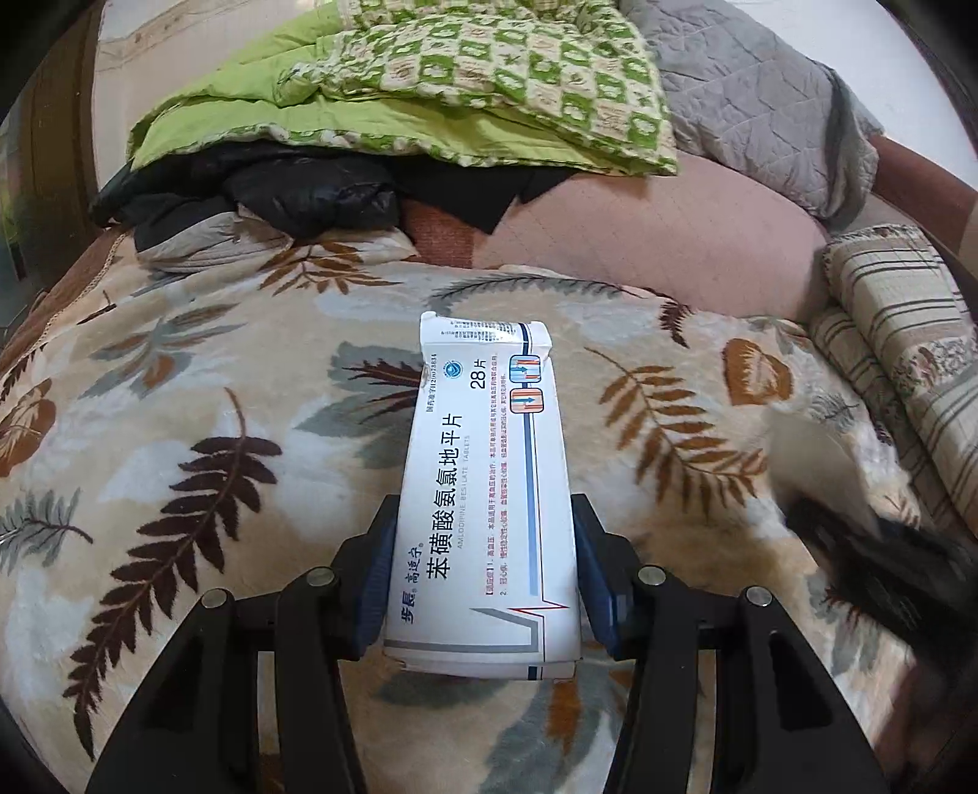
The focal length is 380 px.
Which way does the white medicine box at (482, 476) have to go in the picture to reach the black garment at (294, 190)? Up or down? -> up
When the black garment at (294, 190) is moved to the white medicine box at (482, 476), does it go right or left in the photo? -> right
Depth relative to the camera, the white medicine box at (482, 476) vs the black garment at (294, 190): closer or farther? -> closer
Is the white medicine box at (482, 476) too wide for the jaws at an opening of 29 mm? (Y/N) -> Y
